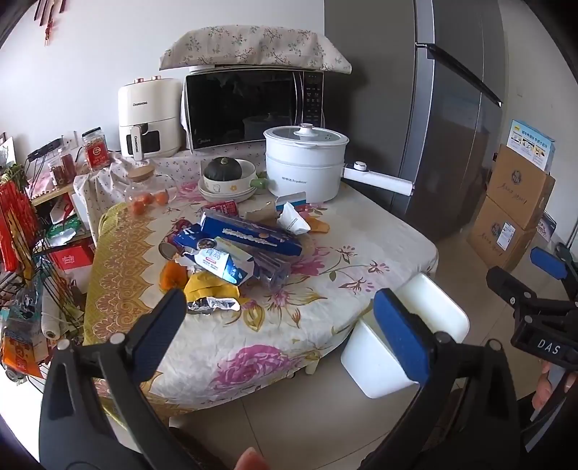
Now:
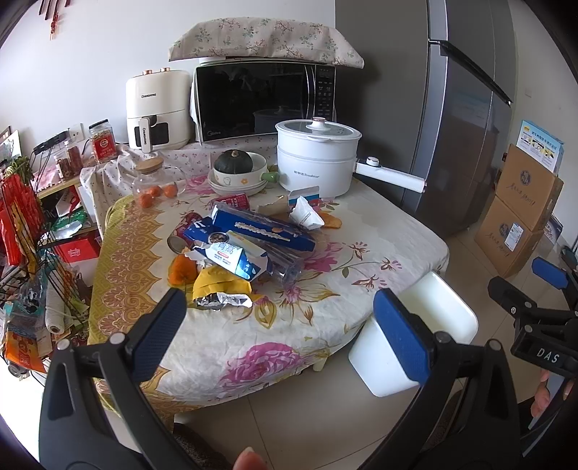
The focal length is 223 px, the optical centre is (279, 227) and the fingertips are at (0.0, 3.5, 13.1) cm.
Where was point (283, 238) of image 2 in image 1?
[270, 244]
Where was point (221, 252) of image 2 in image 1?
[209, 257]
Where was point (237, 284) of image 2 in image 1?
[226, 288]
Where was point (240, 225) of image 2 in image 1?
[228, 231]
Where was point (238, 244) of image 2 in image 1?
[225, 250]
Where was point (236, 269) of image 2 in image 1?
[224, 273]
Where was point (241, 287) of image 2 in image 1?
[229, 291]
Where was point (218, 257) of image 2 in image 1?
[206, 263]
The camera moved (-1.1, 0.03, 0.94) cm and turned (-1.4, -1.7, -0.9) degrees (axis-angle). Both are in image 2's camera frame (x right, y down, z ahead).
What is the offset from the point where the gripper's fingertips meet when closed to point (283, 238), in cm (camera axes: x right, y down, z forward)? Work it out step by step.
Same point in image 1: (270, 244)
Lens distortion: small
With the camera's turn undone = (270, 244) rotated by (1.4, 1.7, 0.9) degrees = (276, 238)
Disparity in x = 276 - 283 = -7 px, too small to triangulate
Depth by eye ≈ 35.8 cm
Right of the camera = (x - centre x) × depth / focal length = (283 - 279) × 35.8 / 223 = 0.6 cm
Down from the camera = (y - centre y) × depth / focal length = (238 - 227) × 35.8 / 223 = 1.8 cm
From the fingertips = (right, down, depth) - fingertips = (0.6, 1.8, 35.8) - (0.0, 3.5, 13.1) = (0.6, -1.7, 22.7) cm
Is that point where the fingertips would close? no
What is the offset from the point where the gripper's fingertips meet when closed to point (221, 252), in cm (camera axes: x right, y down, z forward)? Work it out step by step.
Same point in image 1: (209, 257)
Lens distortion: small
With the camera's turn undone = (209, 257) rotated by (1.4, 1.7, 0.9) degrees = (216, 250)
Disparity in x = 216 - 221 = -5 px, too small to triangulate
Depth by eye ≈ 28.9 cm
Right of the camera ≈ -7.7 cm
Down from the camera ≈ 3.2 cm
From the fingertips = (right, down, depth) - fingertips = (-7.7, 3.2, 28.9) - (0.0, 3.5, 13.1) = (-7.7, -0.3, 15.8) cm
Is that point where the fingertips would close? no
